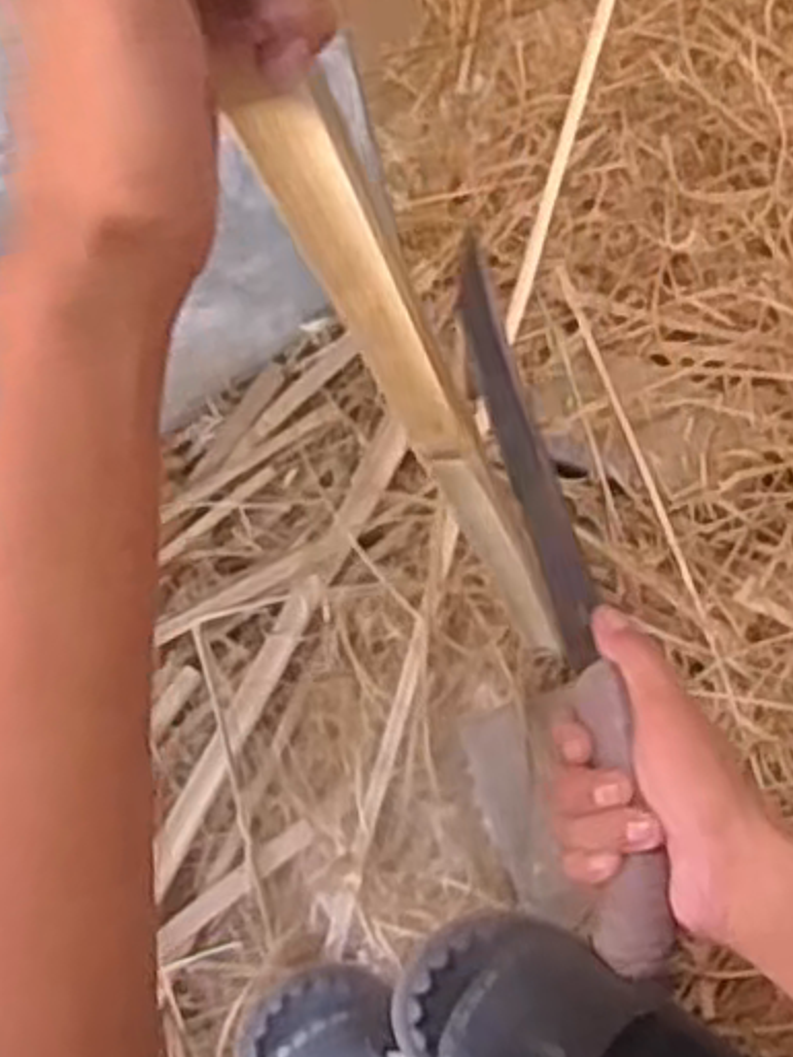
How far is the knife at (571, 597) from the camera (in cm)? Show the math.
Edge pixels: (477, 245), (636, 977)
Physical size across the view ~ 35.8 cm
Apparent size = sqrt((636 - 477)**2 + (977 - 245)**2) = 749 px
Focal length ~ 1300 px
Depth = focal length * physical size / apparent size = 1300 * 35.8 / 749 = 62.1 cm
